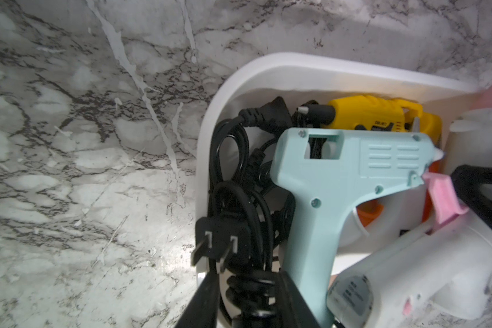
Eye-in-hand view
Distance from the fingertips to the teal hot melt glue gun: 91 millimetres.
